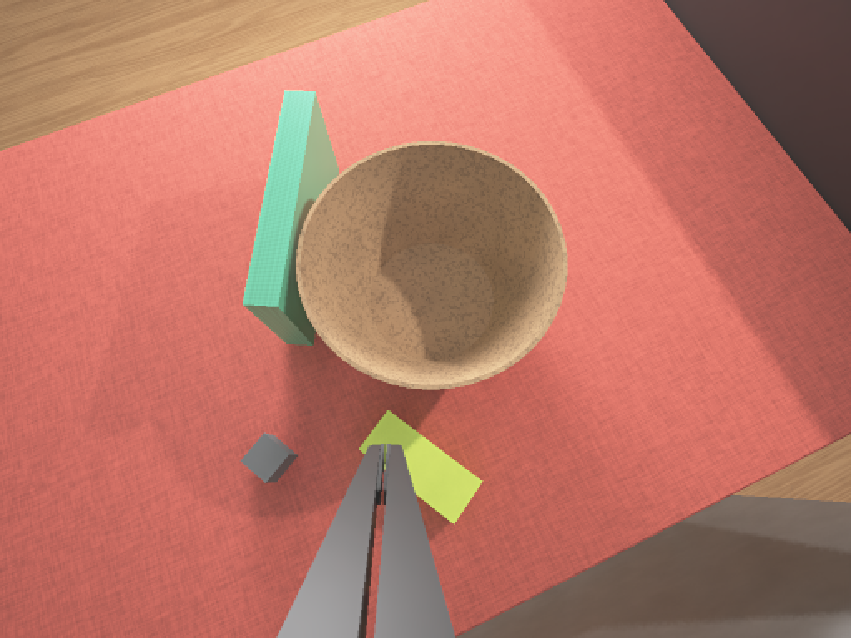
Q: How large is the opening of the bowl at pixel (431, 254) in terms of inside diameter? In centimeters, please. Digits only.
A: 20.4
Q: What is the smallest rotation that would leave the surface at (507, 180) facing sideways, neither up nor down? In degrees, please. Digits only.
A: 15
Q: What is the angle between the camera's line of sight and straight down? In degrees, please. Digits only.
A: 18
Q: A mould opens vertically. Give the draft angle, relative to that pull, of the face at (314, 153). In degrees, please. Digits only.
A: 0
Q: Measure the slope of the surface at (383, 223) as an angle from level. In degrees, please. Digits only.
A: 64
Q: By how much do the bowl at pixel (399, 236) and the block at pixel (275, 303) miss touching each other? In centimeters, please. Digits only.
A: 0.5
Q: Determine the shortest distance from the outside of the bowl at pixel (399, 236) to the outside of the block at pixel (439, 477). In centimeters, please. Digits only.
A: 3.6
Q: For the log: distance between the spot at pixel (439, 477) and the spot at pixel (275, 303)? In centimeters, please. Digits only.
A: 19.2
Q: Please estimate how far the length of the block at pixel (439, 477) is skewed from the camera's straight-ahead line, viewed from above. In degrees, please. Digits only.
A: 51
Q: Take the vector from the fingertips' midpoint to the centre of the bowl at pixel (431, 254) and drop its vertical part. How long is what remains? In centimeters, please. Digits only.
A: 15.6
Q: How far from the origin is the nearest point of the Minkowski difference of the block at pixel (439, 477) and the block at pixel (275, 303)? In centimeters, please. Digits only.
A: 10.0
